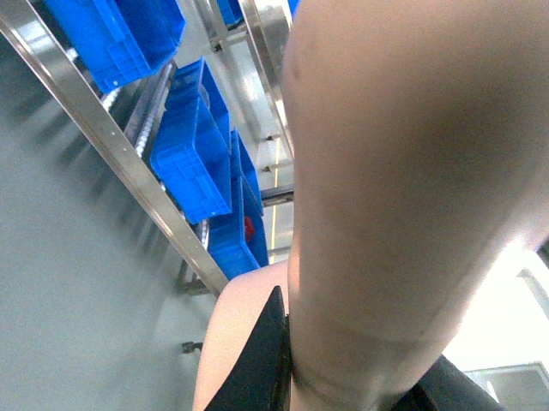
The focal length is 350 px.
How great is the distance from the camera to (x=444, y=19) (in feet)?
0.124

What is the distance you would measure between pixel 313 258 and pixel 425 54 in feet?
0.101

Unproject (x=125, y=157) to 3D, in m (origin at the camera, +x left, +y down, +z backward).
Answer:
(0.407, -0.145, -0.901)

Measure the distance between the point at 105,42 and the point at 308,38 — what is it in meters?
1.065

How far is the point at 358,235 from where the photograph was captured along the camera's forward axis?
47 mm

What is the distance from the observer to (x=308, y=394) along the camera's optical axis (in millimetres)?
74

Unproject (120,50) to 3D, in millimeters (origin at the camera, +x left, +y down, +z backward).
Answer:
(428, -431, -916)

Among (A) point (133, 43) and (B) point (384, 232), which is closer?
(B) point (384, 232)

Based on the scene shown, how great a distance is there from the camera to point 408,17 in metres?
0.039

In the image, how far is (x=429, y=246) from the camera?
4.6 centimetres

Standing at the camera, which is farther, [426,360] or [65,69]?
[65,69]

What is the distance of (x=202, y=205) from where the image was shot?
124.7 centimetres

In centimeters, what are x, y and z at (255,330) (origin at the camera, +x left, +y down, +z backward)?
(0.6, 2.7, -7.8)

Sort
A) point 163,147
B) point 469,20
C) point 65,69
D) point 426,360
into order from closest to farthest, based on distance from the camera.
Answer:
point 469,20 < point 426,360 < point 65,69 < point 163,147

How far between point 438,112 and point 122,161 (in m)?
0.977

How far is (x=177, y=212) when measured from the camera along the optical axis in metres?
1.048

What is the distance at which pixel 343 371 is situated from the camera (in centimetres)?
6.3

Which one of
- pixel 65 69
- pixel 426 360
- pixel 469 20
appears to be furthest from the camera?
pixel 65 69

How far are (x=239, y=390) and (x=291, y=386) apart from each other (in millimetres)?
18

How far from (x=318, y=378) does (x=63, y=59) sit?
38.13 inches

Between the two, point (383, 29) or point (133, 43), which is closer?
point (383, 29)

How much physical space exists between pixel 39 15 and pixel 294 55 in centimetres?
98.2

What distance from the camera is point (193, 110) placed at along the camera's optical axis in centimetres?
133.0
